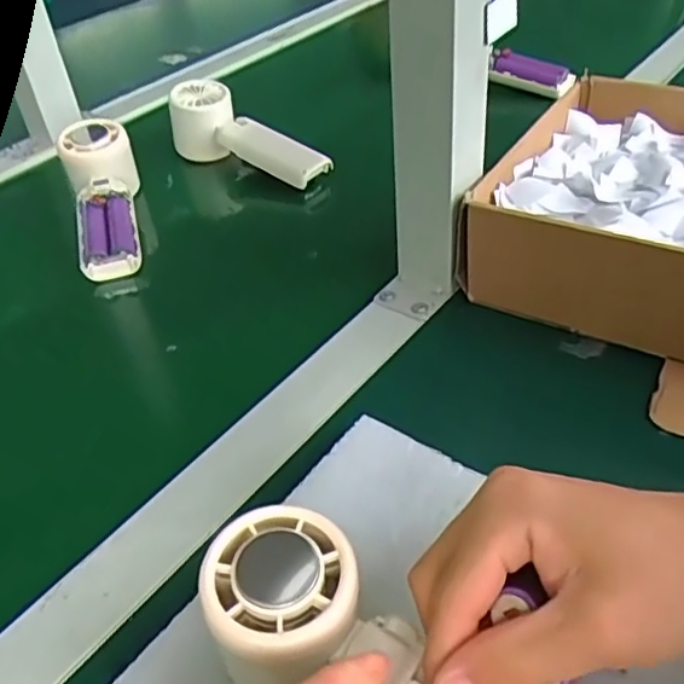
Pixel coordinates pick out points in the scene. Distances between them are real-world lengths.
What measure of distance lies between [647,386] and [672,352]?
0.081 feet

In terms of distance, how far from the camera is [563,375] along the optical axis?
1.318 feet

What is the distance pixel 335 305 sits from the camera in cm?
65.9

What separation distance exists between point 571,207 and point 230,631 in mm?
318

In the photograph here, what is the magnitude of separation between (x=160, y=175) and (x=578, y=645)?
582 millimetres

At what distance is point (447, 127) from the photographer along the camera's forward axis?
38.9 cm

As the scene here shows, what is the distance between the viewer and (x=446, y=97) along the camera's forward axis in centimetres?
37.9

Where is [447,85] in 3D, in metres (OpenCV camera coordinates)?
(0.056, -0.135, 0.374)

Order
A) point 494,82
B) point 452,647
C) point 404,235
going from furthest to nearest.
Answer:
point 494,82, point 404,235, point 452,647

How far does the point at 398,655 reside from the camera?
249 millimetres

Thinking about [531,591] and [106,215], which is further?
[106,215]

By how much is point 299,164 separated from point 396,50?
216 millimetres

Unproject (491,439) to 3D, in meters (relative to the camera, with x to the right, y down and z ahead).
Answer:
(0.075, 0.049, 0.358)

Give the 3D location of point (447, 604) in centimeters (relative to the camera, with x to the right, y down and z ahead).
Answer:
(3.4, 8.5, 23.0)

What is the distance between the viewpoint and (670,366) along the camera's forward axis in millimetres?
394

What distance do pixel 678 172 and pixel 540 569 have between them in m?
0.312

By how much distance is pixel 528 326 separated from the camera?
1.438 ft

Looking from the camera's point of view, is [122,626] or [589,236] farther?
[589,236]

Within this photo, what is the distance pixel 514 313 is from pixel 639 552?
239mm

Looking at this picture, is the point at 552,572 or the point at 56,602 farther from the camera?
the point at 56,602

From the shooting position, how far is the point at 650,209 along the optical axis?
417 millimetres

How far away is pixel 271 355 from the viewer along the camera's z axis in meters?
0.719

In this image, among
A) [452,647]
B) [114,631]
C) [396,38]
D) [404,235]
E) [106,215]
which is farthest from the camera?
[106,215]
